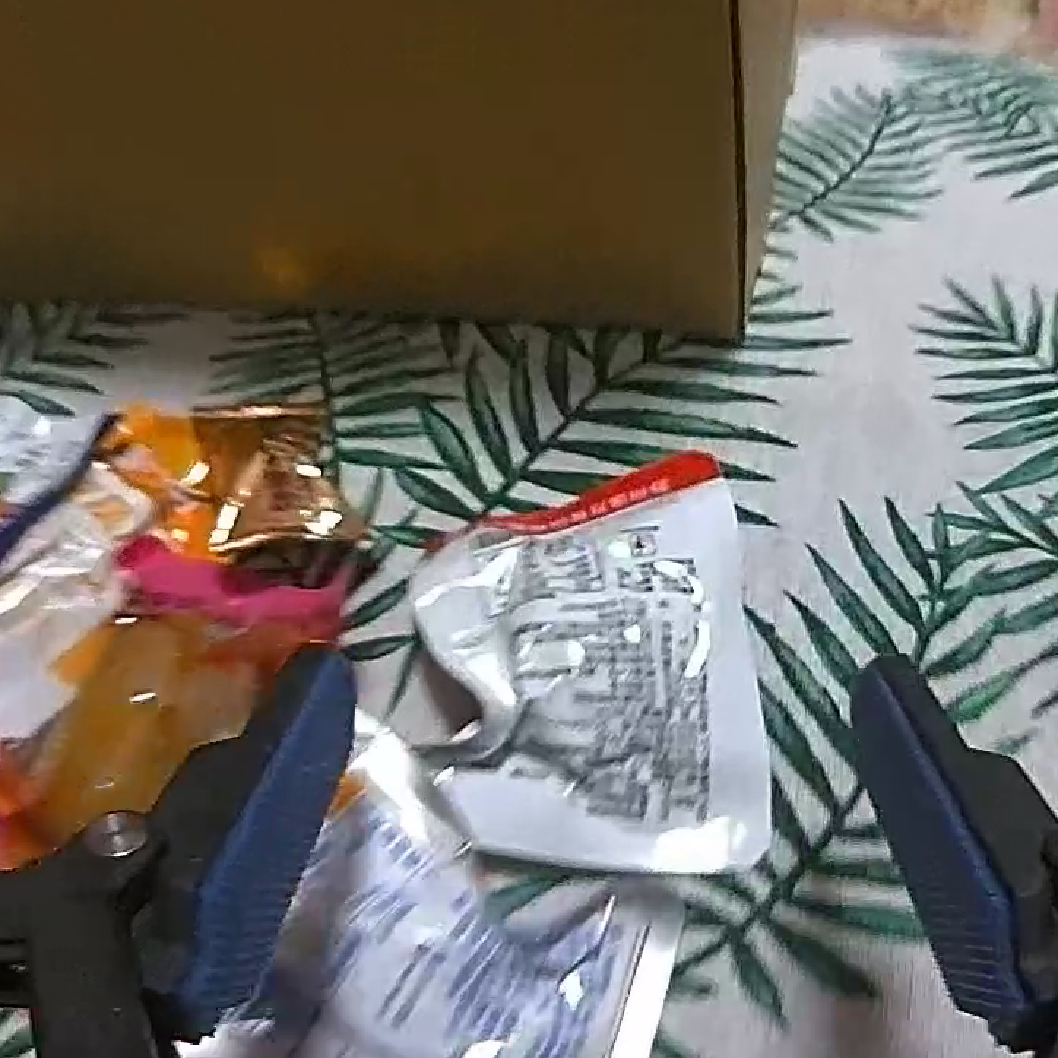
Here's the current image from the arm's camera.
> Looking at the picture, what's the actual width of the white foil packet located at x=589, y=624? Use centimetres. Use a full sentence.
The real width of the white foil packet located at x=589, y=624 is roughly 5.2 centimetres.
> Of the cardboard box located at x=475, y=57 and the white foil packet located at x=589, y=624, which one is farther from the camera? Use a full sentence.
Between the white foil packet located at x=589, y=624 and the cardboard box located at x=475, y=57, the one lying at greater depth is the cardboard box.
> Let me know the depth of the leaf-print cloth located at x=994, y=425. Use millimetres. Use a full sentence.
Measured from the camera, the leaf-print cloth located at x=994, y=425 is 202 millimetres away.
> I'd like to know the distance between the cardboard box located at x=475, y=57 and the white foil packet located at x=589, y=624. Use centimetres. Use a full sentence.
The direct distance between the cardboard box located at x=475, y=57 and the white foil packet located at x=589, y=624 works out to 12.2 centimetres.
